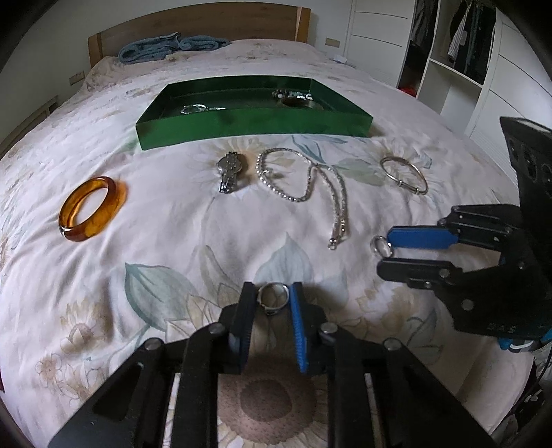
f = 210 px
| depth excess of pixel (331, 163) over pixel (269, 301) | 9 cm |
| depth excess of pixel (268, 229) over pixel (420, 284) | 4 cm |
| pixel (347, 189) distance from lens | 18 cm |
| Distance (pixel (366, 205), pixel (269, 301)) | 11 cm |
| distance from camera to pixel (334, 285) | 12 cm |
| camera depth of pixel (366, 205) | 17 cm |
